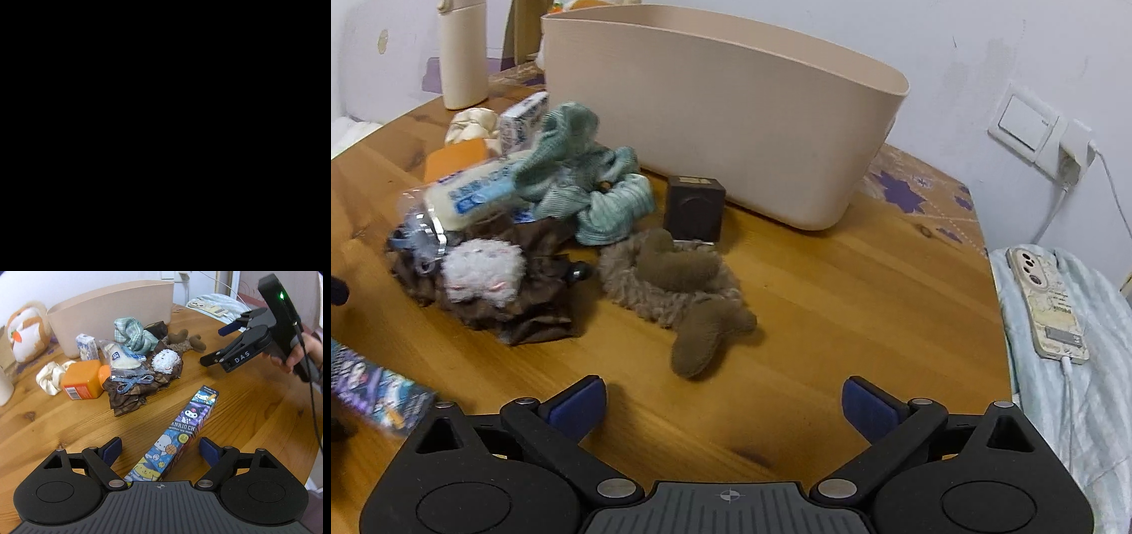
Which is nearer to us in this shot, the point at (102, 453) or the point at (223, 407)? Tell me briefly.

The point at (102, 453) is the nearer one.

Camera-to-point at (223, 406) range? Tell me briefly.

19.3 cm or so.

From the camera, how far is the point at (189, 379)? Tell me briefly.

I'd say 22.7 cm.

Estimate the camera's range to the point at (117, 334). Tell me briefly.

22.6 cm.

How far off is the point at (103, 348) from whoever took this picture? Tell me briefly.

21.6 cm, roughly.

Is the point at (210, 405) less than 30 cm from the camera? Reply YES or NO.

YES

Q: distance between the point at (223, 406) and the point at (189, 379)? Tell me briefly.

I get 6.7 cm.

